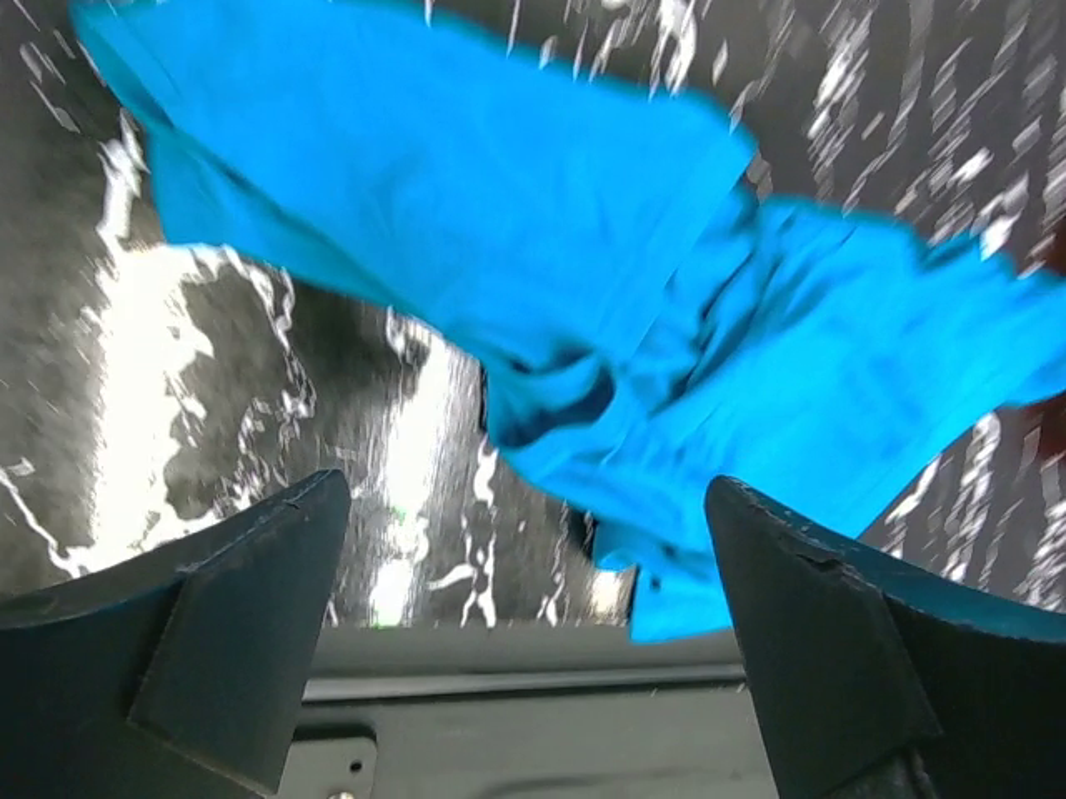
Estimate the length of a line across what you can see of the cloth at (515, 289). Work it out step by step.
Actual size ~ 44.9 cm
Opposite edges: (106, 79), (901, 488)
Size in pixels = sqrt((901 - 106)**2 + (488 - 79)**2) = 894 px
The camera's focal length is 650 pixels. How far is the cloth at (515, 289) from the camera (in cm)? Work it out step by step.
Depth = focal length * actual size / size in pixels = 650 * 44.9 / 894 = 32.6 cm
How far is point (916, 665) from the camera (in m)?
0.07
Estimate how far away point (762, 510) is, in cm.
11.9
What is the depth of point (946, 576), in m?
0.44
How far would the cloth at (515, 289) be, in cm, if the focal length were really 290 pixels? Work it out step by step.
Depth = focal length * actual size / size in pixels = 290 * 44.9 / 894 = 14.6 cm
